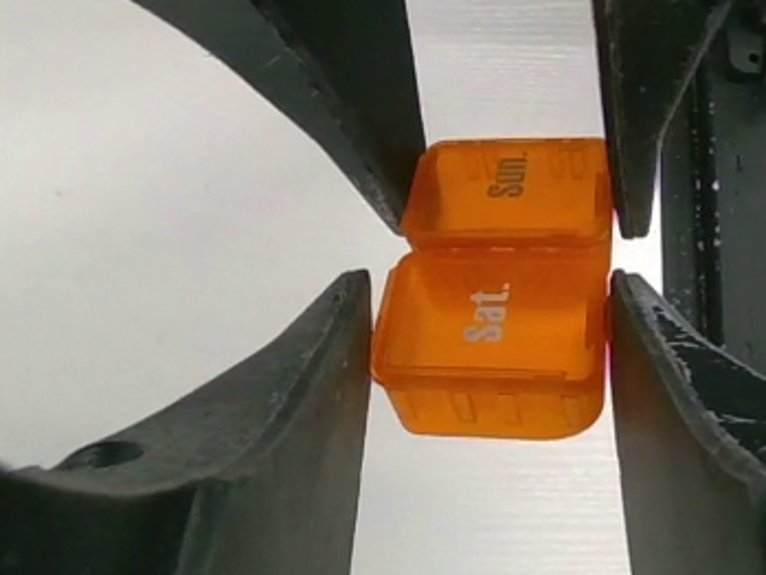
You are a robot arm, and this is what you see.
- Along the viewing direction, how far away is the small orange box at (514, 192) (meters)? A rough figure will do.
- 0.17 meters
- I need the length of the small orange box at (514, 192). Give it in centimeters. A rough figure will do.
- 4 centimeters
